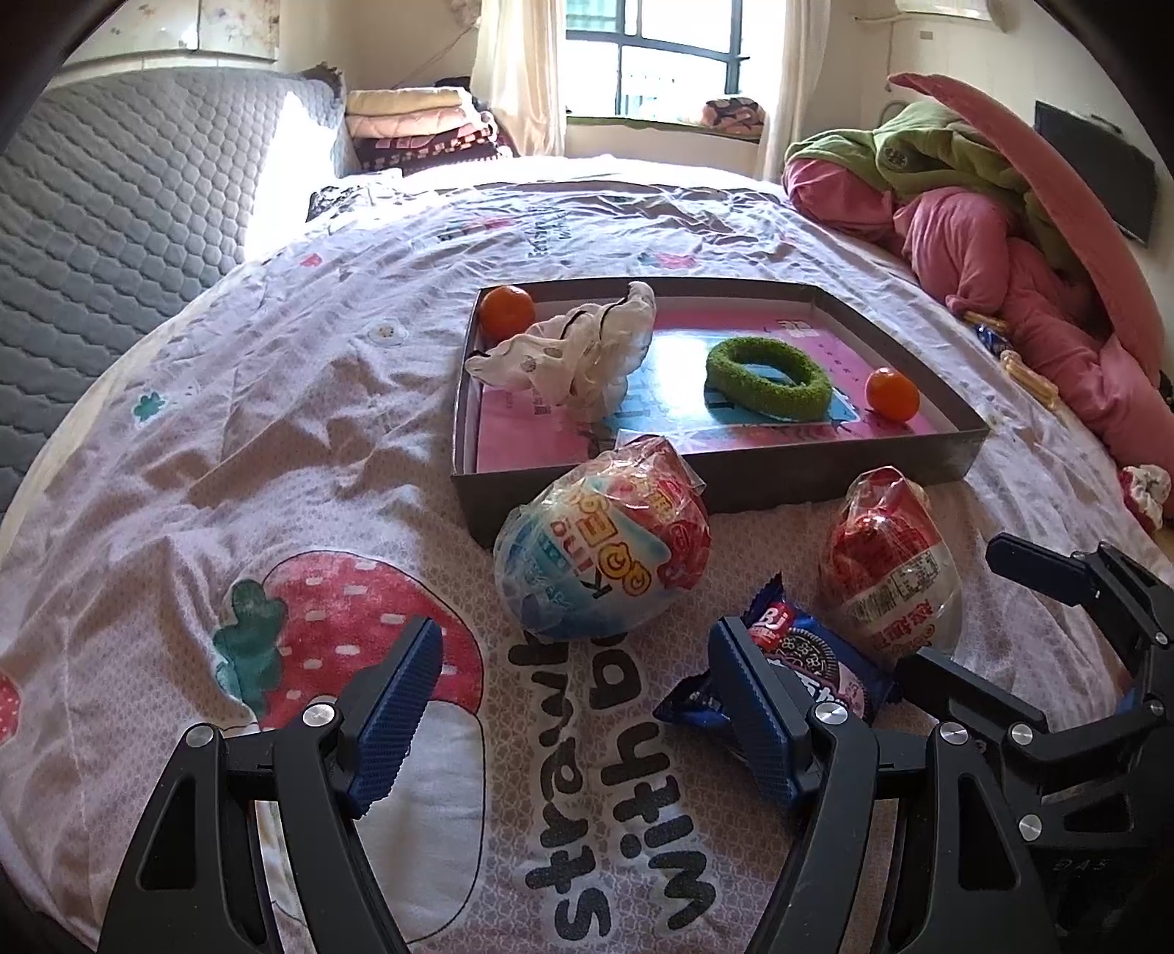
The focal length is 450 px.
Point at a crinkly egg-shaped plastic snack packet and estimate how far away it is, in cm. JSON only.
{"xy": [602, 544], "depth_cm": 12.5}
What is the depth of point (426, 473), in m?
0.21
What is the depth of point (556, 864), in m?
0.10
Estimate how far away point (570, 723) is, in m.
0.13
